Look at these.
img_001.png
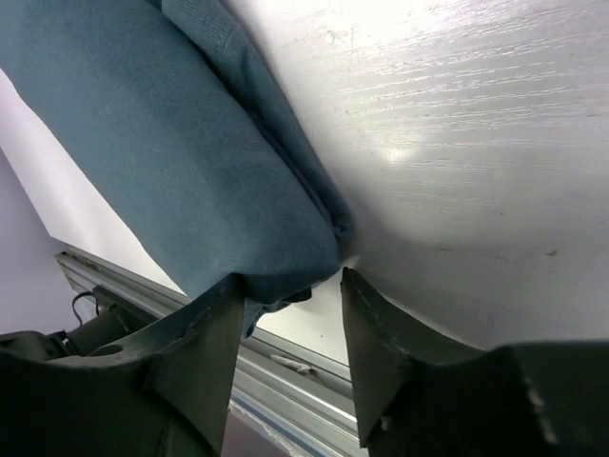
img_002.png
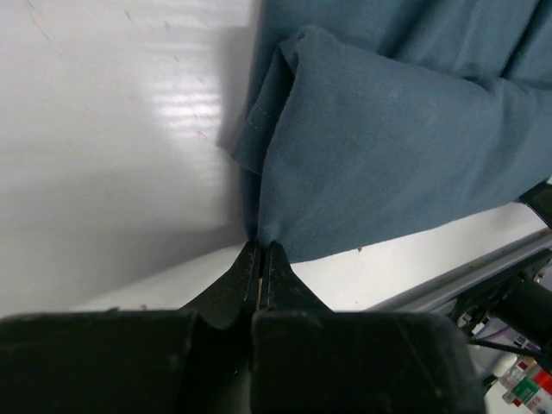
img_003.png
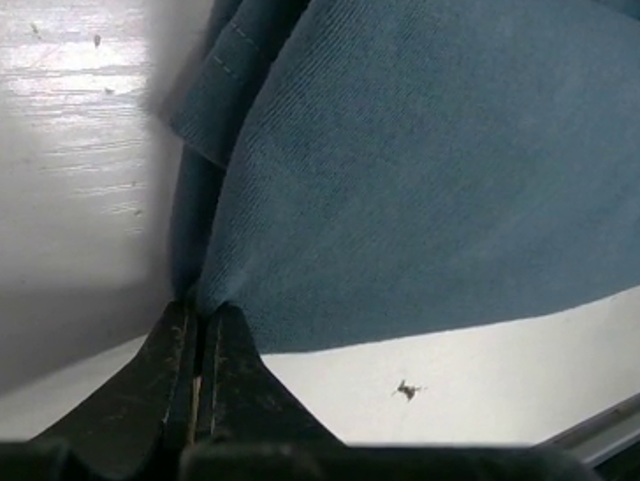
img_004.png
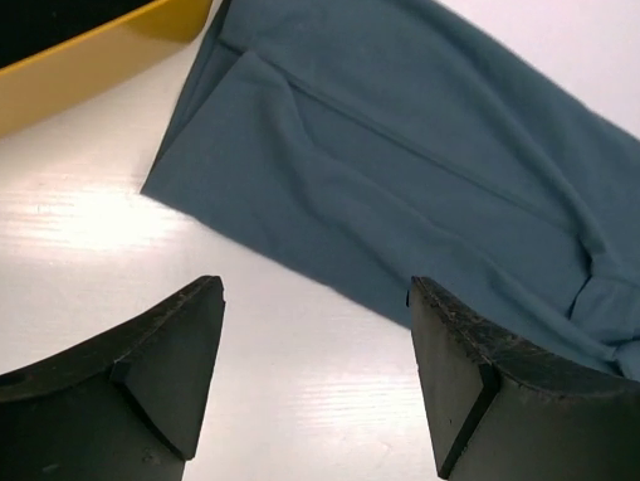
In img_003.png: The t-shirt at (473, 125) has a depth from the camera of 152 mm.
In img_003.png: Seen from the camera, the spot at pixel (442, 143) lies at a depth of 150 mm.
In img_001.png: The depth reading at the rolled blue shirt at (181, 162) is 135 mm.
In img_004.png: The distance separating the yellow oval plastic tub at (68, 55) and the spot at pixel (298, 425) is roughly 285 mm.
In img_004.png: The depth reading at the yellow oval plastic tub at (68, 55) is 235 mm.
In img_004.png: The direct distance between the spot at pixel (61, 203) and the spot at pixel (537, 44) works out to 396 mm.
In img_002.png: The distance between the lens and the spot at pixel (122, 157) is 110 mm.
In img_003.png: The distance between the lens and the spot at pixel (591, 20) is 164 mm.
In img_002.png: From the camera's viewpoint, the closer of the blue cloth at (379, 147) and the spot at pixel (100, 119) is the spot at pixel (100, 119).
